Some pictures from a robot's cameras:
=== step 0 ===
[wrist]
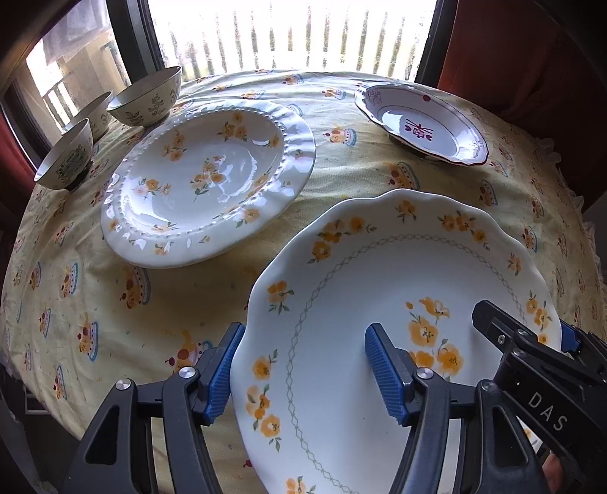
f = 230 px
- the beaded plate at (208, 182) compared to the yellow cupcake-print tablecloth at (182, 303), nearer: yellow cupcake-print tablecloth
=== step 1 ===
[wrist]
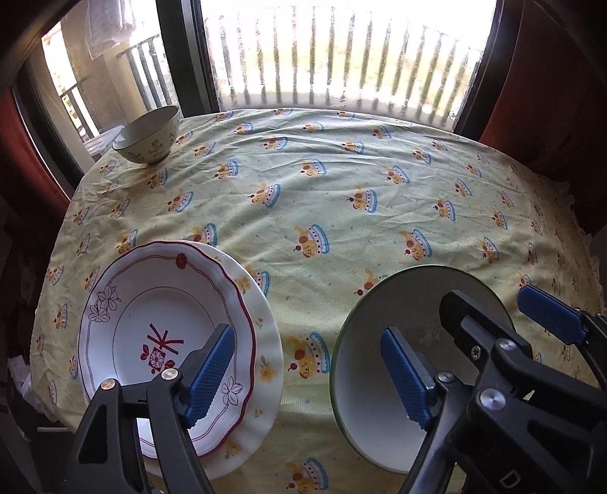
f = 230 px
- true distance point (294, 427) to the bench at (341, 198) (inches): 9.7
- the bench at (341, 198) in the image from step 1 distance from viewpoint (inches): 10.6
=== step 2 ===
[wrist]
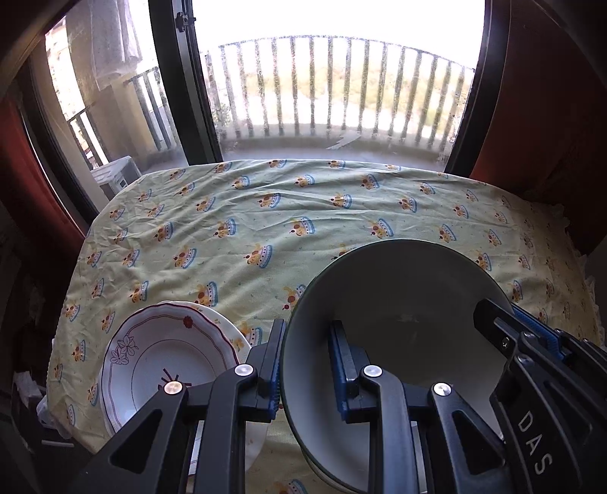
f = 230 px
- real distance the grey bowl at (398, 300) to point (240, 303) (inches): 7.8
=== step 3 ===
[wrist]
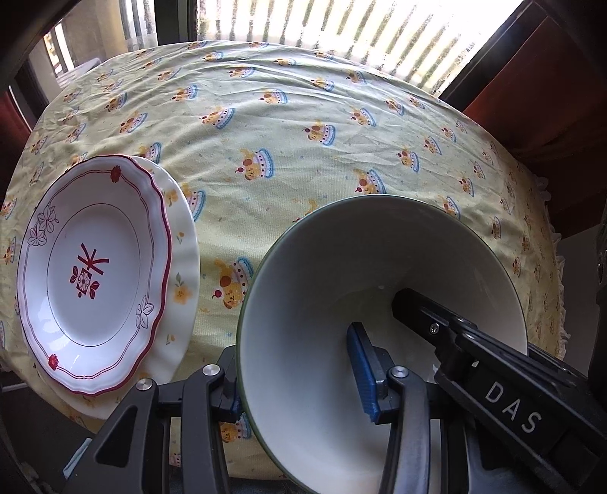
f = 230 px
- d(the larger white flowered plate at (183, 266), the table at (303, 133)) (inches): 7.5
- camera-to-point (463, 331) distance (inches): 2.9
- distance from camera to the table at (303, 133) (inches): 8.9
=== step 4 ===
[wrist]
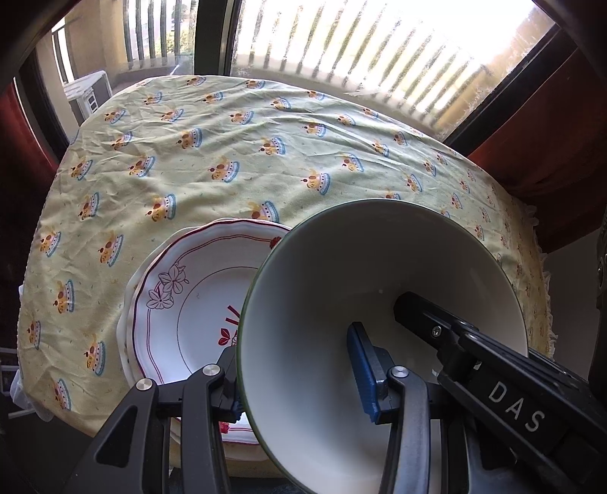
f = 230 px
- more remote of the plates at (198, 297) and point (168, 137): point (168, 137)
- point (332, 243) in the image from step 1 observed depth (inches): 9.4
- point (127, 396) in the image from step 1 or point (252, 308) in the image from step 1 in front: point (127, 396) in the image from step 1
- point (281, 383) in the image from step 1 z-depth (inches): 5.5
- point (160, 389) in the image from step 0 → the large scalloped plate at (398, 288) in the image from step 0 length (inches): 5.4
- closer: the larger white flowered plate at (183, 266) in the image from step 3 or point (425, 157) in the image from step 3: larger white flowered plate at (183, 266) in the image from step 3
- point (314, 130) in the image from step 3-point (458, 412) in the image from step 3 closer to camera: point (458, 412) in the image from step 3
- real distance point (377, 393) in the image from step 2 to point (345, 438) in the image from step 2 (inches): 1.7
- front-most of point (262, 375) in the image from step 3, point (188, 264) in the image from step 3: point (262, 375) in the image from step 3
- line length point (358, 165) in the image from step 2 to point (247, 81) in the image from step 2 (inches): 14.9
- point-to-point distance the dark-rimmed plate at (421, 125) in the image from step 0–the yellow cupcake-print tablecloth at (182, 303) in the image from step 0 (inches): 13.2
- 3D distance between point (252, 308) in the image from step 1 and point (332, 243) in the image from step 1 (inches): 4.5
